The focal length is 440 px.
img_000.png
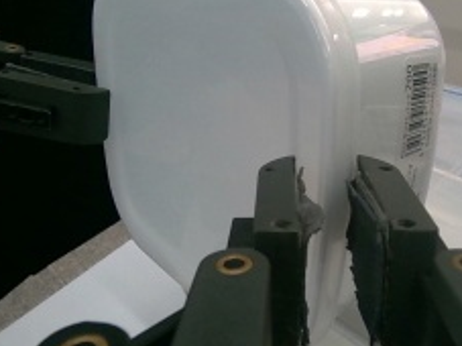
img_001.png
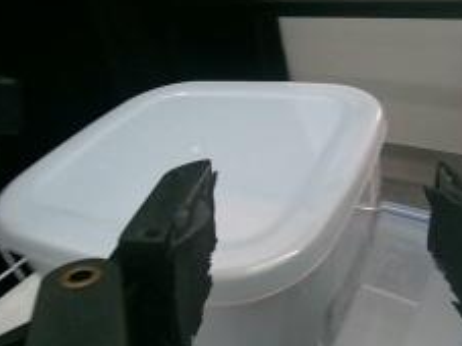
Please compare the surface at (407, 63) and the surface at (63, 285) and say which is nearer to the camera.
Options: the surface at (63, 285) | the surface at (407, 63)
the surface at (63, 285)
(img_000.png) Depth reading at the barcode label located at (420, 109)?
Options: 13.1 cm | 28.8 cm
13.1 cm
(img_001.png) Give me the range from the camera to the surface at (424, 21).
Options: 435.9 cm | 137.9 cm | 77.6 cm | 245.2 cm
137.9 cm
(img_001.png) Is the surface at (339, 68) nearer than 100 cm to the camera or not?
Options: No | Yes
No
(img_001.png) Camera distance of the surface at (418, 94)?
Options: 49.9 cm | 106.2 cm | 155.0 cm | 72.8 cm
155.0 cm
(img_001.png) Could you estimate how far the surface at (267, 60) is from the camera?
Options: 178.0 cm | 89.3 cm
178.0 cm
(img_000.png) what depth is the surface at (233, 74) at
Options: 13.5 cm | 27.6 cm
13.5 cm
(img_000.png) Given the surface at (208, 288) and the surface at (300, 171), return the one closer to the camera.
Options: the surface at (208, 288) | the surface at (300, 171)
the surface at (208, 288)
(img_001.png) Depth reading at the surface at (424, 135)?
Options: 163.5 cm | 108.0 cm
163.5 cm
